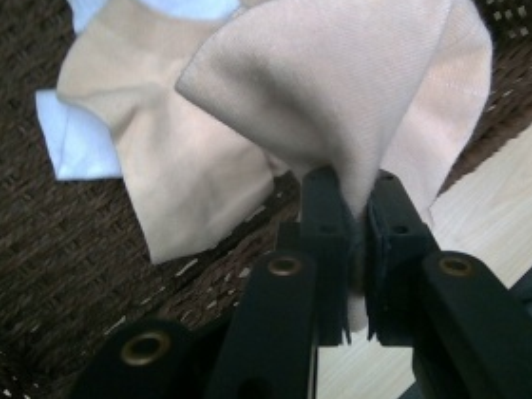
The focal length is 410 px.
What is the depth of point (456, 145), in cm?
13.9
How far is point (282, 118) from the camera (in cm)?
10.3
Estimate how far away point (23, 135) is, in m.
0.22
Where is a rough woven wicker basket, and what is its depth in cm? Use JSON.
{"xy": [31, 274], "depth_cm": 22.8}
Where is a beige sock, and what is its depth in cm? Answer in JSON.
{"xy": [196, 171], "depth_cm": 22.9}
